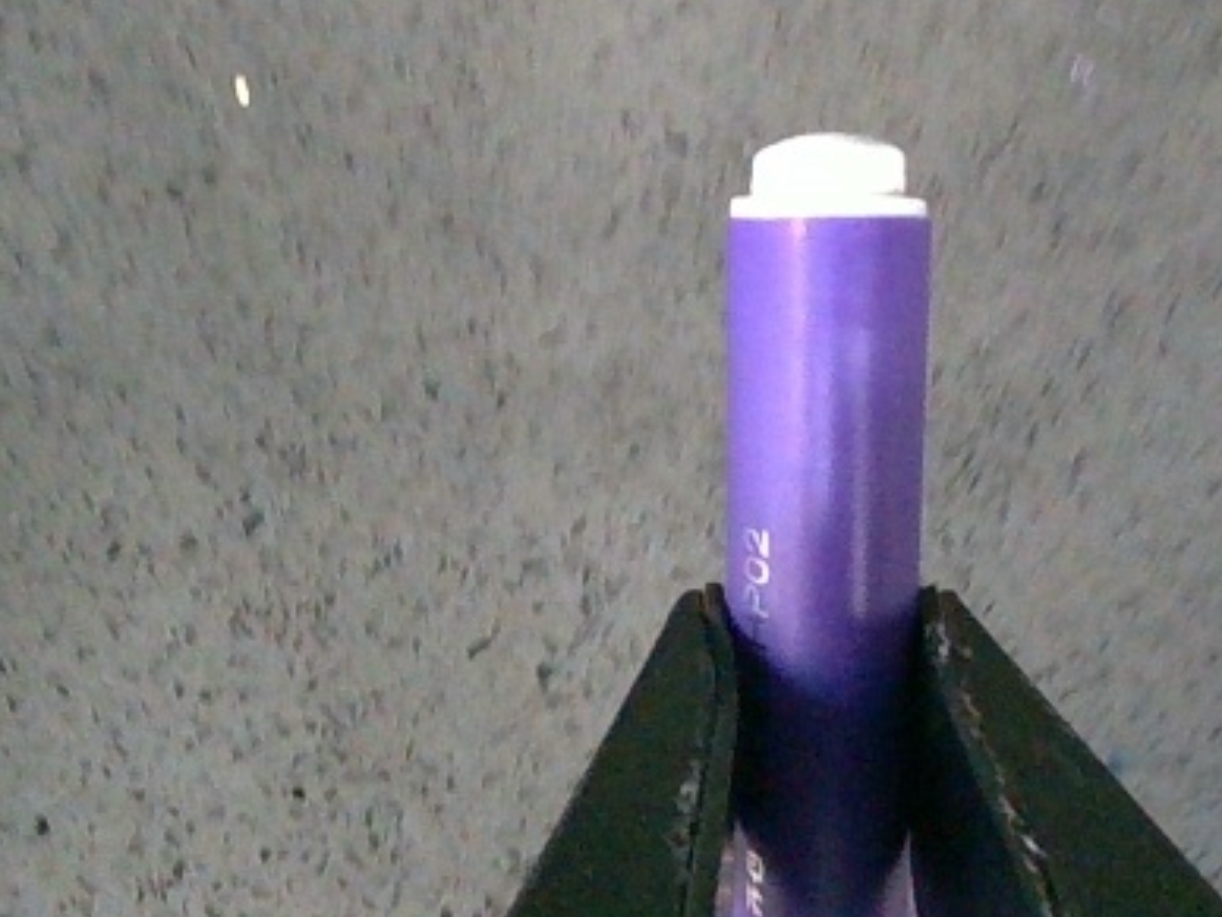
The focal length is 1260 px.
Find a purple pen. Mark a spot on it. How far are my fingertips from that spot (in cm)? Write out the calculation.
Where the fingertips would meet: at (803, 643), depth ~ 10.2 cm
Purple pen: at (829, 247), depth ~ 8.6 cm
Ahead = object depth - fingertip depth = 8.6 - 10.2 = -1.6 cm
Right of the fingertips ~ 0.0 cm
Down from the fingertips ~ -3.0 cm
Distance = sqrt(ahead**2 + right**2 + down**2) = sqrt((-1.6)**2 + 0.0**2 + (-3.0)**2) = 3.4 cm
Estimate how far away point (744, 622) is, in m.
0.091
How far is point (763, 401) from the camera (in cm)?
8.9
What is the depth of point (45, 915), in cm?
17.4
